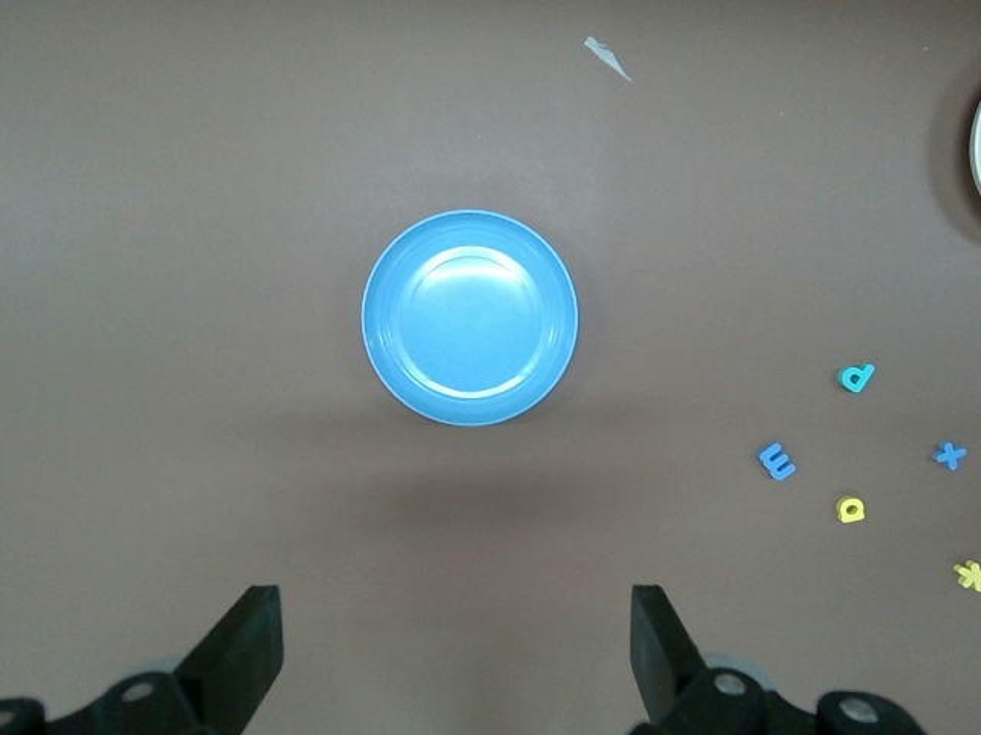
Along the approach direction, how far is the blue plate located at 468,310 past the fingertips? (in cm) approx. 40.4 cm
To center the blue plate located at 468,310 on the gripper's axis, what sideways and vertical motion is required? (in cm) left by 1.6 cm and up by 8.7 cm
